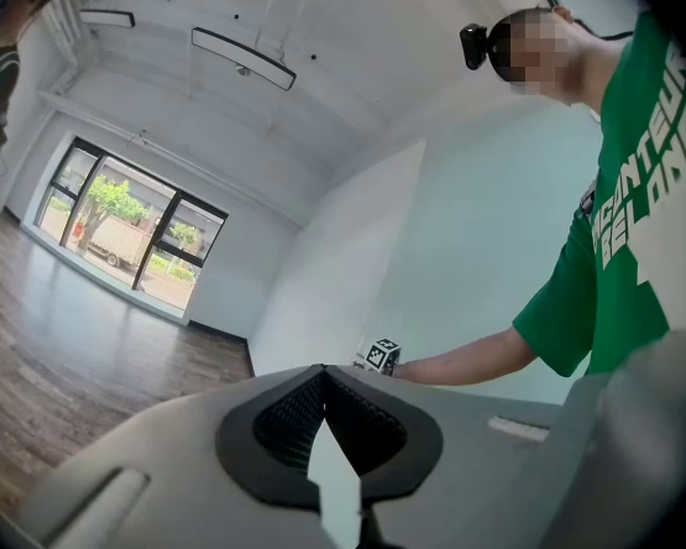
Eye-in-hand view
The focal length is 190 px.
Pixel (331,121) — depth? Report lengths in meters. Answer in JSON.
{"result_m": 2.15}
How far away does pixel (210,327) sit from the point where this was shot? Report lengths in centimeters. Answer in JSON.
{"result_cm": 229}
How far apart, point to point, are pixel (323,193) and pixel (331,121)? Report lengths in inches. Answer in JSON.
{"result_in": 43}
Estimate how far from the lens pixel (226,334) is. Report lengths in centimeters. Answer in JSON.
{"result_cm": 240}
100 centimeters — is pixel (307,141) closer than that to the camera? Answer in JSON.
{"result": false}
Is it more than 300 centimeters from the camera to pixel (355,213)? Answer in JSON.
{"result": false}
